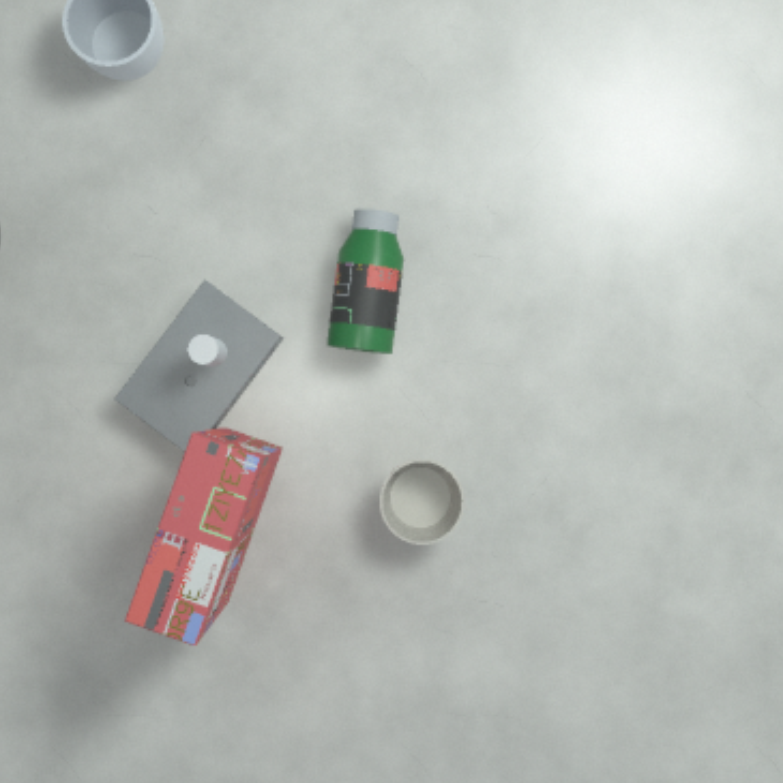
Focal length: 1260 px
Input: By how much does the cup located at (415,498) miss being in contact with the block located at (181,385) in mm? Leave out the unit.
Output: 110
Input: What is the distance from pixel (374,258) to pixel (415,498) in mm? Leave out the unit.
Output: 162
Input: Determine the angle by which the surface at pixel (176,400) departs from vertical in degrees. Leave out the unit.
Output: 90
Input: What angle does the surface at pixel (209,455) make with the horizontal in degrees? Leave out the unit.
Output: 1
